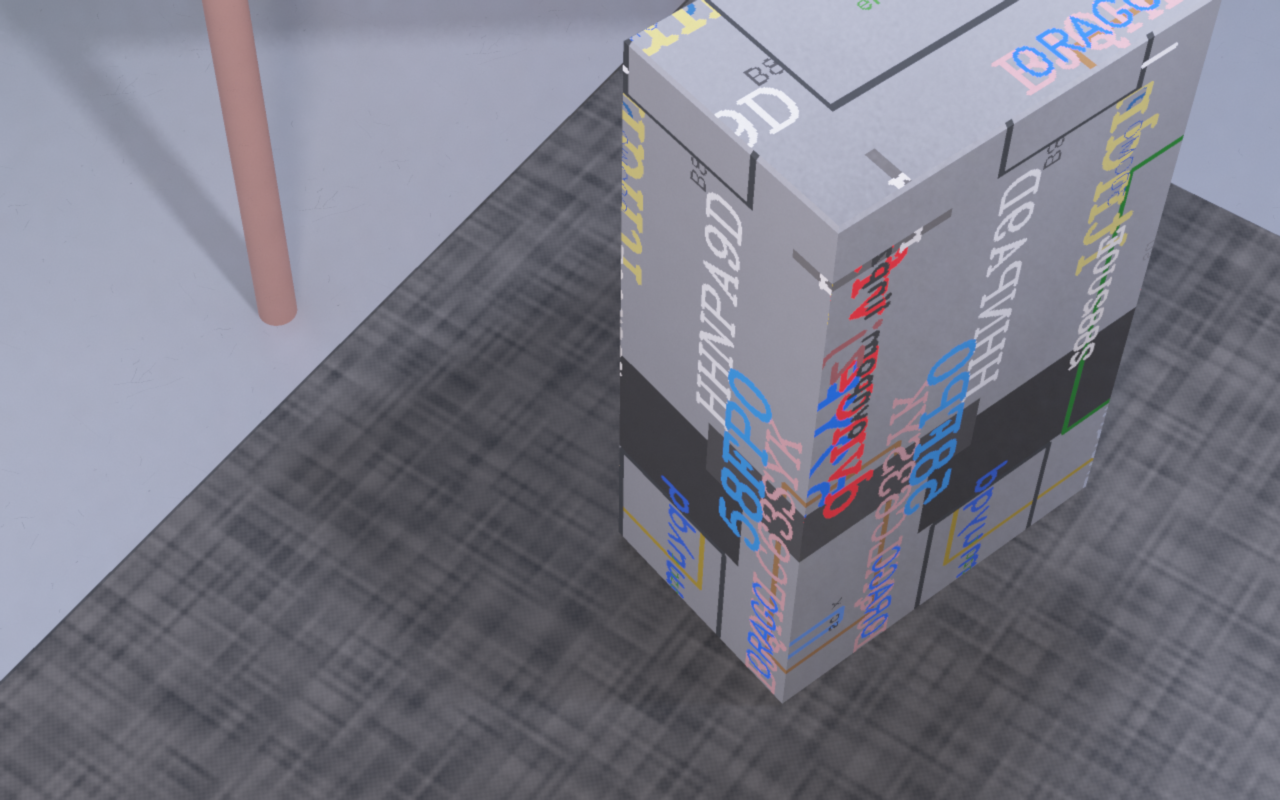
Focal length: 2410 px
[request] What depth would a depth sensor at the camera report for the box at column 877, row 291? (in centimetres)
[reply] Seen from the camera, the box at column 877, row 291 lies at a depth of 46.1 cm.
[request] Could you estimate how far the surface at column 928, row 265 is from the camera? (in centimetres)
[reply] Seen from the camera, the surface at column 928, row 265 lies at a depth of 46.8 cm.
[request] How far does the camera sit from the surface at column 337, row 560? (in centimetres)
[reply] The depth at the surface at column 337, row 560 is 59.5 cm.
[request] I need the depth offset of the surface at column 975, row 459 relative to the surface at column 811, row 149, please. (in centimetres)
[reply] The depth gap between the surface at column 811, row 149 and the farther surface at column 975, row 459 is 10.3 cm.
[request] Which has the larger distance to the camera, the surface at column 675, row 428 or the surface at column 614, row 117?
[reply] Of the surface at column 675, row 428 and the surface at column 614, row 117, the one farther from the camera is the surface at column 614, row 117.
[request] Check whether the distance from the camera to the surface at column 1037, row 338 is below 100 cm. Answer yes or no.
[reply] yes
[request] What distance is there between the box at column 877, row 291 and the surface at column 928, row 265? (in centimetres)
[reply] The Euclidean distance from the box at column 877, row 291 to the surface at column 928, row 265 measures 1.4 cm.
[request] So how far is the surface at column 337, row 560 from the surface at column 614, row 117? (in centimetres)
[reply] The segment joining the surface at column 337, row 560 and the surface at column 614, row 117 has a length of 16.5 cm.
